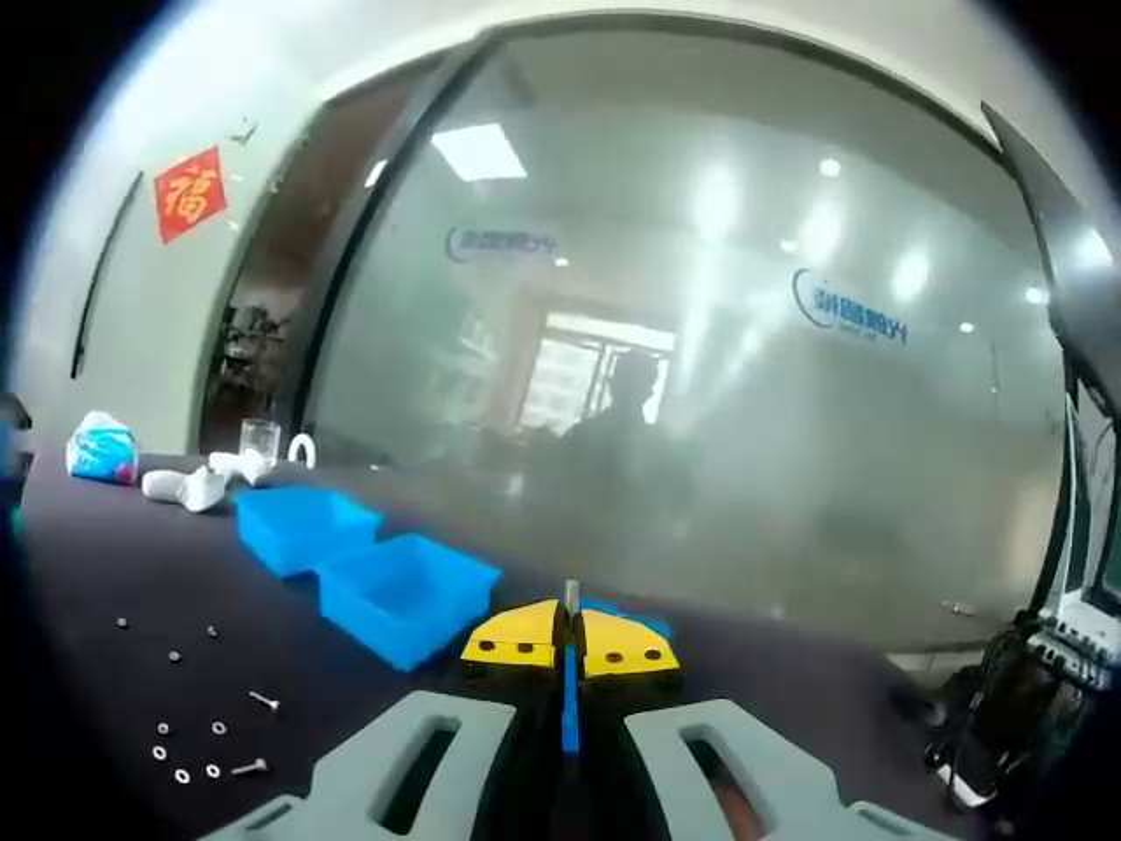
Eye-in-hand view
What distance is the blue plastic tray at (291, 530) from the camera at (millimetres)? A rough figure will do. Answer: 350
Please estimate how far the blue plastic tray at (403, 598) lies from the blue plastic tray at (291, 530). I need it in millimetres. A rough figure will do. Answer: 183
